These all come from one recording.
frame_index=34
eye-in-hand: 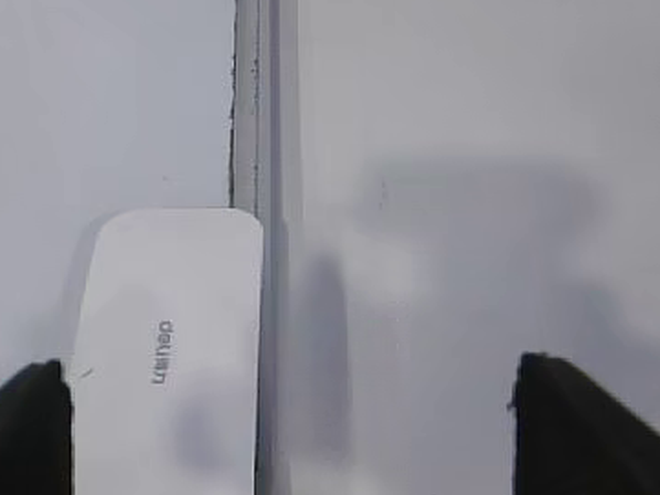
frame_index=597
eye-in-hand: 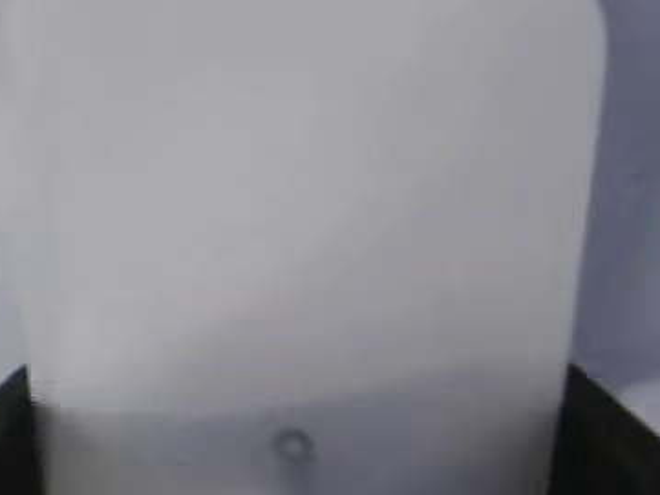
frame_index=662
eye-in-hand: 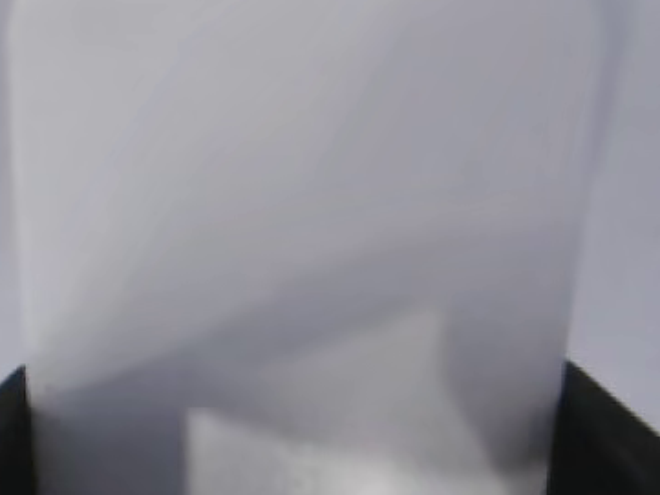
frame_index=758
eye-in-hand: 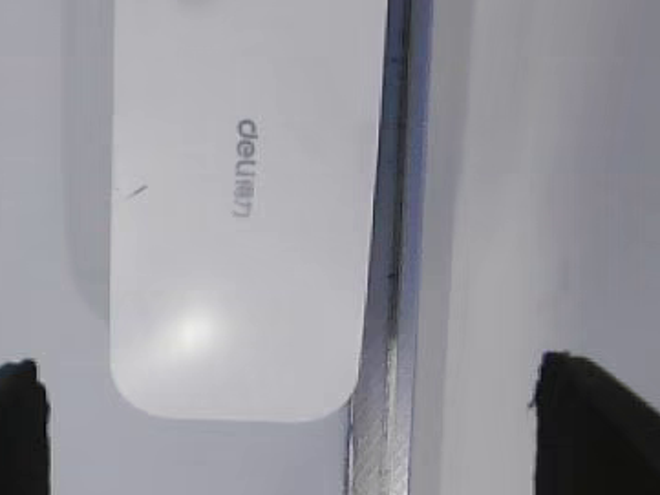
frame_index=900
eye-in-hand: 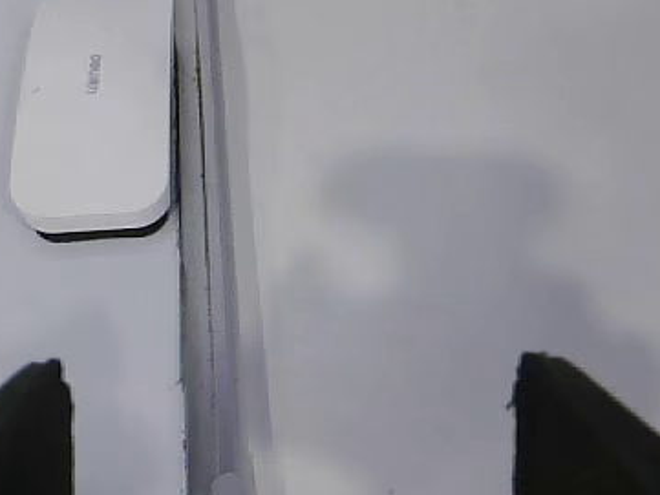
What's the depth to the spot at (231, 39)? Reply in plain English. The camera sees the spot at (231, 39) at a depth of 436 mm.
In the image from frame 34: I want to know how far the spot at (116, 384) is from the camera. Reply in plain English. The distance from the camera to the spot at (116, 384) is 284 mm.
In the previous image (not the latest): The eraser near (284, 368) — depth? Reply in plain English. The distance from the camera to the eraser near (284, 368) is 216 mm.
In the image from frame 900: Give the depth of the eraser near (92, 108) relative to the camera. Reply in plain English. The distance between the lens and the eraser near (92, 108) is 368 mm.
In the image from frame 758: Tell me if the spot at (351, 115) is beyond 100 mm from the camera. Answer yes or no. yes
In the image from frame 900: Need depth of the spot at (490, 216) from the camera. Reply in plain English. The image puts the spot at (490, 216) at a depth of 379 mm.
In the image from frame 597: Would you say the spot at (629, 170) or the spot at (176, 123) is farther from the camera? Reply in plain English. Comparing how far the spot at (629, 170) and the spot at (176, 123) are from the camera, the farther is the spot at (629, 170).
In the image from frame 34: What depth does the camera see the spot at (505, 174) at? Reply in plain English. Seen from the camera, the spot at (505, 174) lies at a depth of 390 mm.
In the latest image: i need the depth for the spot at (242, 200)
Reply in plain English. The spot at (242, 200) has a depth from the camera of 381 mm.
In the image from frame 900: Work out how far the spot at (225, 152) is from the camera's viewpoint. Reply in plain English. The spot at (225, 152) sits 396 mm from the camera.
